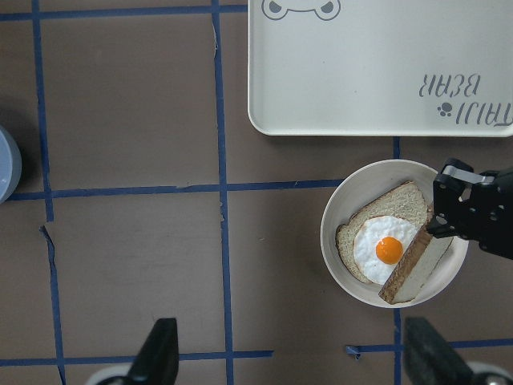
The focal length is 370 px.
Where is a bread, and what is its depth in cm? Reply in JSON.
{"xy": [425, 252], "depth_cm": 39.7}
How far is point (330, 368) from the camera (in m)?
0.528
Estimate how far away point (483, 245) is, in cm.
32.6
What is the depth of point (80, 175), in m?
0.505
